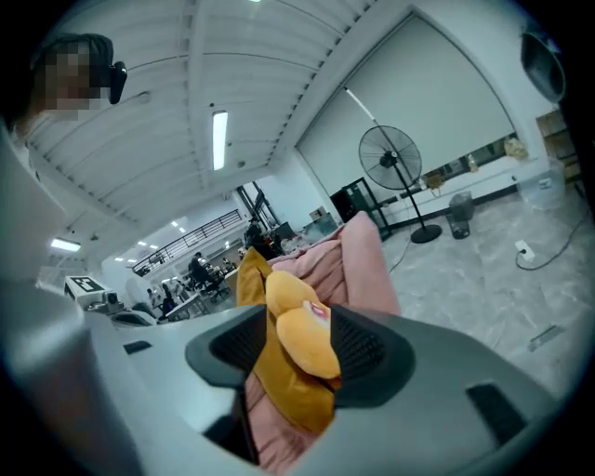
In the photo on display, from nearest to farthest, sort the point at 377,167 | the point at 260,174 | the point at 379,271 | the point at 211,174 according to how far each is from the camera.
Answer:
the point at 379,271 < the point at 377,167 < the point at 211,174 < the point at 260,174

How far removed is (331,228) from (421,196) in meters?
1.81

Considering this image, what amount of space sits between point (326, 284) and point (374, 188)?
2.39m

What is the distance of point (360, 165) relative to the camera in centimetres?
224.4

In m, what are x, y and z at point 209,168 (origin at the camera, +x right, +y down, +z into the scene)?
(-1.701, -1.284, 2.290)

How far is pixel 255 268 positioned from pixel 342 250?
26.2cm

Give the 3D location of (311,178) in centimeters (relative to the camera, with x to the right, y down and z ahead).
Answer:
(32.8, -129.4, 307.6)

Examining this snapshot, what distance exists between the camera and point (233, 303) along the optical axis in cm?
279.0

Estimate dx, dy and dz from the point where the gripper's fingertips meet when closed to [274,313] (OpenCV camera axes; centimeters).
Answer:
(-3.7, 9.8, 13.8)

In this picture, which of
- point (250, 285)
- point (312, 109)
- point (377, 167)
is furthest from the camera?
point (312, 109)

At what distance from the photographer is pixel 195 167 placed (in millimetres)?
2182

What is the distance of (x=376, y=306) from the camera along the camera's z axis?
235 mm

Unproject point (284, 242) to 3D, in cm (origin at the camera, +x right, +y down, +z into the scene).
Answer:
(-34.1, 19.0, 371.3)

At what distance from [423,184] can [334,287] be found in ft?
7.42

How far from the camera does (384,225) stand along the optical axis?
2.04 metres

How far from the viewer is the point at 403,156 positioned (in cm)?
119.6

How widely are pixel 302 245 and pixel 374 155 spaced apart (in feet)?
8.25

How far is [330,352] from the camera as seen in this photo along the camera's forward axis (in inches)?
6.59

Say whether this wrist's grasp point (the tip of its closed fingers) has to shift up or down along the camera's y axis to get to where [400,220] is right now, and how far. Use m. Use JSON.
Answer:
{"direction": "up", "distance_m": 0.292}

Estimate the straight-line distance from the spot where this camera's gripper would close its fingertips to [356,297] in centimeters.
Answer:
25.9

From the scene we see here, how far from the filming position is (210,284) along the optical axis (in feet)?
10.73

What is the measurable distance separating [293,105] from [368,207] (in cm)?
236.8

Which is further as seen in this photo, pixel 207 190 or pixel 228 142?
pixel 207 190

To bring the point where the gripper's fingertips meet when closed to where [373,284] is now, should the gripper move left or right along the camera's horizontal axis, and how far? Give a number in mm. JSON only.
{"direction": "right", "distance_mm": 164}

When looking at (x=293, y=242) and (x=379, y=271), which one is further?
(x=293, y=242)

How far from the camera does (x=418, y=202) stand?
164.4 cm

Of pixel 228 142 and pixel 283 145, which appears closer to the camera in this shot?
pixel 228 142
